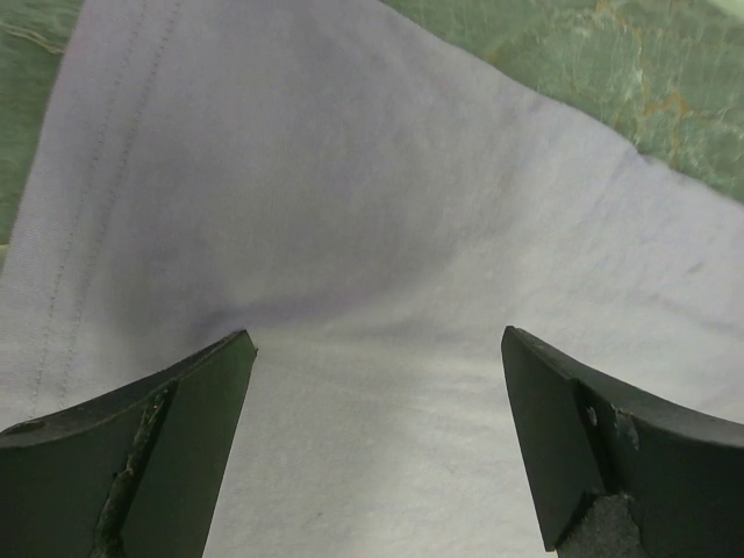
[request] Distance from the jaw tips to the cloth located at (303, 173) along the approach axis?
(A) 3.7 centimetres
(B) 1.9 centimetres
[reply] A
